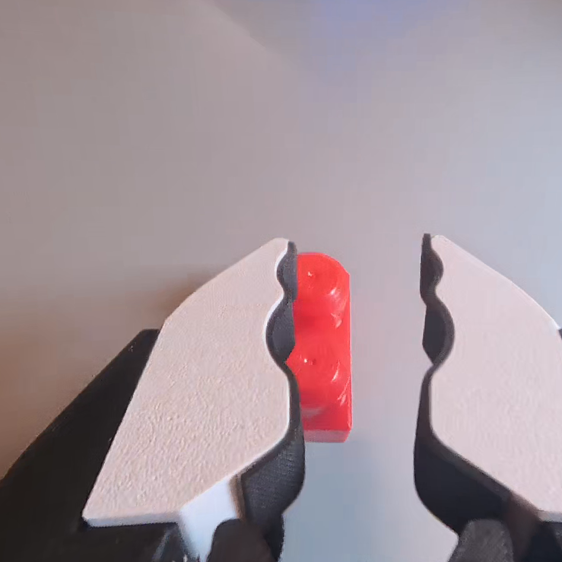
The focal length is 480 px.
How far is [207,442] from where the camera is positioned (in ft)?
0.24

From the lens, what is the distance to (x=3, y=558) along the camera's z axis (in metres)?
0.07

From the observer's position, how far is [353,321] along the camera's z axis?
0.666 ft

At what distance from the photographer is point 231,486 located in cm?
6.8

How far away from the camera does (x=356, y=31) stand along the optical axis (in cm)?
30.9

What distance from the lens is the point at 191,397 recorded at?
0.08m

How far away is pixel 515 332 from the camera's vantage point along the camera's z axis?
86 millimetres

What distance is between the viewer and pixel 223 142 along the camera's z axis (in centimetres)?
25.6
